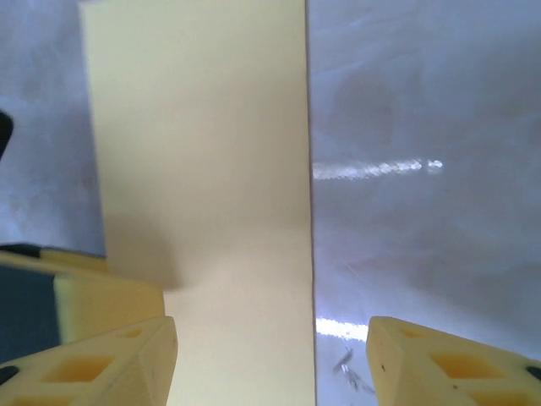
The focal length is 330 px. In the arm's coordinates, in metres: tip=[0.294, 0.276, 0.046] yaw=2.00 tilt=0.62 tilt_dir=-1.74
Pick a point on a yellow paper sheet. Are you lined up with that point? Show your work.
Yellow paper sheet: at (198, 82)
Where the gripper would land if lowered vertically: (321, 290)
Offset right in the picture ≈ -0.055 m
Offset up in the picture ≈ 0.081 m
Picture right, in the arm's axes = (cos(yaw), sin(yaw)) = (cos(2.00), sin(2.00)) = (-0.416, 0.909)
Picture up, in the arm's axes = (-sin(yaw), cos(yaw)) = (-0.909, -0.416)
Move = offset right · picture right + offset up · picture up = -0.055 · (-0.416, 0.909) + 0.081 · (-0.909, -0.416) = (-0.051, -0.084) m
Goal = tip + move = (0.294, 0.276) + (-0.051, -0.084) = (0.243, 0.192) m
Distance to move = √((-0.051)² + (-0.084)²) = 0.098 m
Lined up (within 0.02 m)? 0.098 ≥ 0.02, so no
